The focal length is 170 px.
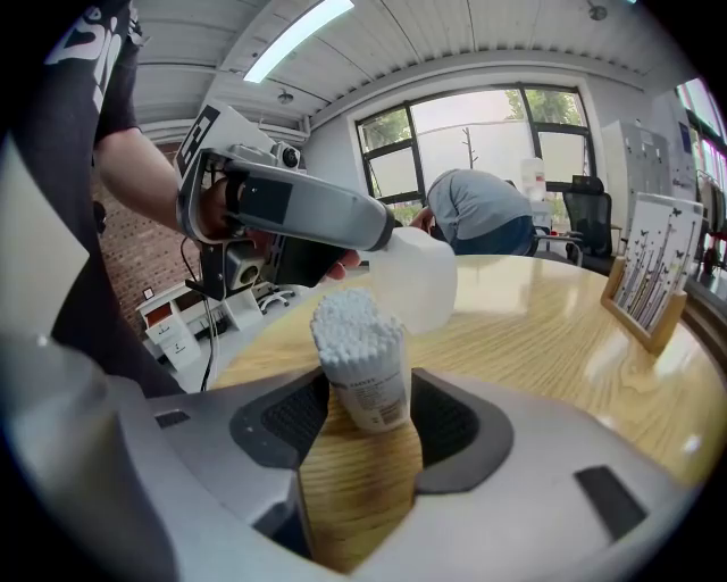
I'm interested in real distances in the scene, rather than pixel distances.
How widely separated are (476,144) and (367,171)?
5.997 ft

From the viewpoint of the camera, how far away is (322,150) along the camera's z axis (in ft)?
8.800

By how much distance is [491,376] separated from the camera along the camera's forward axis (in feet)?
0.366

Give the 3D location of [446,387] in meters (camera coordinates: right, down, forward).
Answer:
(0.043, 0.054, 0.079)

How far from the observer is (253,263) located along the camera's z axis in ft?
0.397

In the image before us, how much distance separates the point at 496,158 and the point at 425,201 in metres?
1.266

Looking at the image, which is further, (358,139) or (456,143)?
(358,139)

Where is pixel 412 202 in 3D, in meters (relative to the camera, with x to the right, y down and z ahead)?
(0.753, -1.372, 2.637)

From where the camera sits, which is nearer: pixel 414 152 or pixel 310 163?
pixel 414 152

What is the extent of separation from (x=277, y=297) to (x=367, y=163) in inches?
106.13

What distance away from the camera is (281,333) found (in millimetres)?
231

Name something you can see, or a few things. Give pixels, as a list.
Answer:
- swab heads (353, 324)

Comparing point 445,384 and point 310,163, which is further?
point 310,163

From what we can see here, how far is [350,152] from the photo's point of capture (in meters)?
2.484

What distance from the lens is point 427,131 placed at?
2.017 m

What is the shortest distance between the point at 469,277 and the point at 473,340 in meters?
0.158

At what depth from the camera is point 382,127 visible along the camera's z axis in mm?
2313

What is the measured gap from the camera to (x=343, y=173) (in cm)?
270.1
